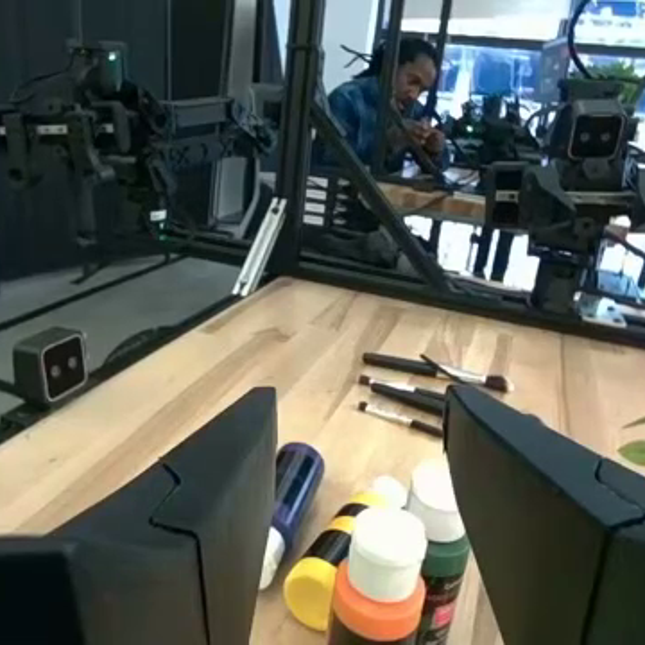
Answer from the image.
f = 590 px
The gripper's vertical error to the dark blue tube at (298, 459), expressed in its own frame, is 150 millimeters down.
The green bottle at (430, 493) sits 139 millimeters from the gripper's fingertips.
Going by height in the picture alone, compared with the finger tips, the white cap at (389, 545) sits lower.
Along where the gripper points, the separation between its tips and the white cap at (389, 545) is 65 millimeters.
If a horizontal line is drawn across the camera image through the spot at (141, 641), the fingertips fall above it.
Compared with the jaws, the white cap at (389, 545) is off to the right.
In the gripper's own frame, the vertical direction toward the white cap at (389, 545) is down.
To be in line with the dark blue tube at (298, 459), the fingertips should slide 21 millimeters left.
